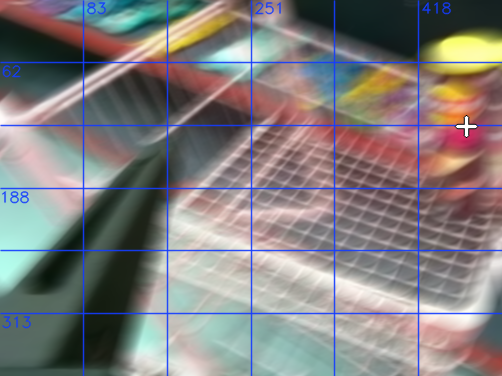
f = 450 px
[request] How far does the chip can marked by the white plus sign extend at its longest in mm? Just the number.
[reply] 215
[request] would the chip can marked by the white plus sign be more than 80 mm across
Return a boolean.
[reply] False
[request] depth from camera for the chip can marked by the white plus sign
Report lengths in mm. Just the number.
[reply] 460
